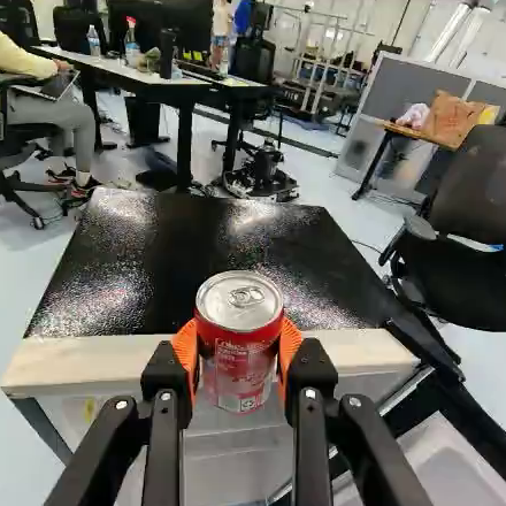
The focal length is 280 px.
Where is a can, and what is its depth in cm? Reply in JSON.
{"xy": [239, 305], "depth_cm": 17.7}
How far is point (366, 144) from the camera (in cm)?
303.8
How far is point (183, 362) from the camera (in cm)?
14.6
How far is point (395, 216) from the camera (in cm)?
278.2
